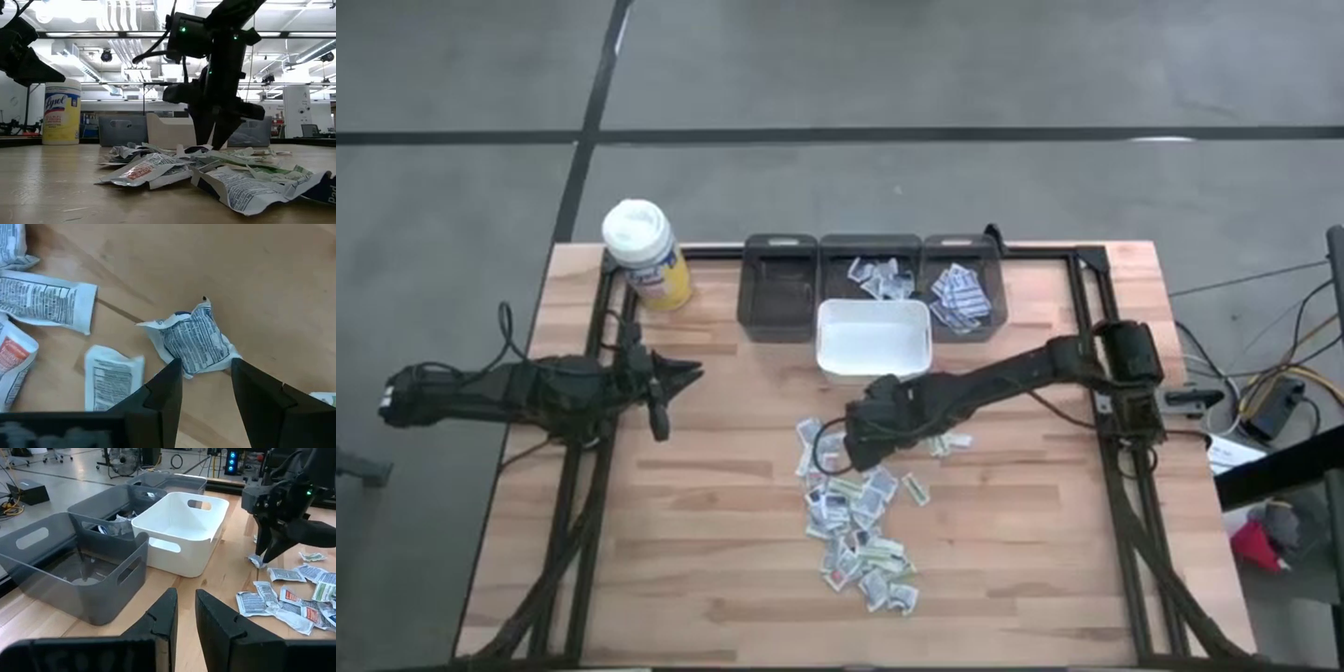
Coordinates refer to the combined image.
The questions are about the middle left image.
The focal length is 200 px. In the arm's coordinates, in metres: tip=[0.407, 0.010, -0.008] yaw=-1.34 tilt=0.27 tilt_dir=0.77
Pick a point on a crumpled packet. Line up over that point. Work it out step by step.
Crumpled packet: at (193, 345)
Going straight down, the gripper lands at: (210, 369)
Offset right in the image ≈ -0.009 m
Offset up in the image ≈ 0.013 m
Image right, in the arm's axes = (cos(yaw), sin(yaw)) = (cos(-1.34), sin(-1.34)) = (0.229, -0.973)
Image up, in the arm's axes = (-sin(yaw), cos(yaw)) = (0.973, 0.229)
Move = offset right × image right + offset up × image up = -0.009 × (0.229, -0.973) + 0.013 × (0.973, 0.229) = (0.011, 0.012) m
New position = tip + move = (0.407, 0.010) + (0.011, 0.012) = (0.418, 0.022) m
Distance to move = √(0.011² + 0.012²) = 0.016 m
Lined up already (within 0.02 m)? 0.016 < 0.02, so yes
